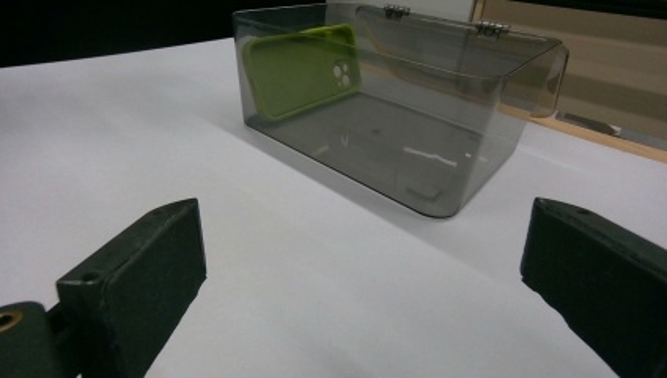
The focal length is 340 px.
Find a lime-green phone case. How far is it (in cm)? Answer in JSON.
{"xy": [302, 66], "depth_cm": 25.0}
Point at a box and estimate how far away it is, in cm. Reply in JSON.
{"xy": [386, 88], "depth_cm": 21.1}
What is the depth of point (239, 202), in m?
0.238
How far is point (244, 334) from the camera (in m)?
0.158
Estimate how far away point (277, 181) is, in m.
0.260
